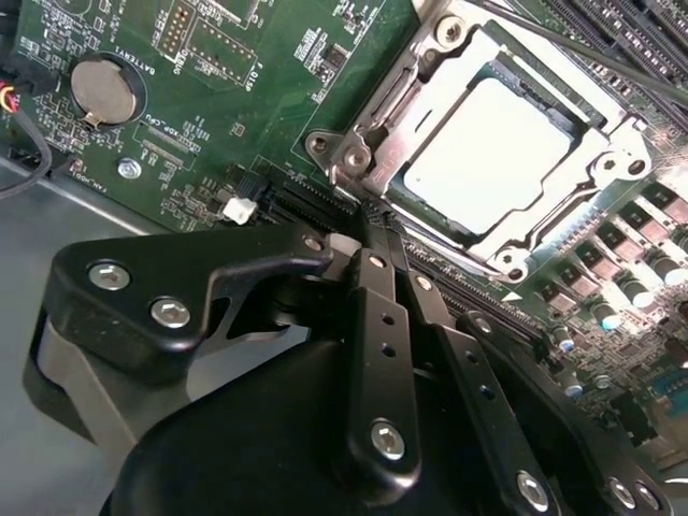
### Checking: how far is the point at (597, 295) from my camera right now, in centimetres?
17.7 centimetres

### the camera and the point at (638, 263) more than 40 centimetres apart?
No

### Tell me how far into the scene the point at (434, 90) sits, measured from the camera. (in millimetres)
128 millimetres

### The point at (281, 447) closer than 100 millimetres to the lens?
Yes

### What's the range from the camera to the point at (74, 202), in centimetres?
15.3 centimetres

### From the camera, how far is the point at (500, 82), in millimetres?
125 millimetres

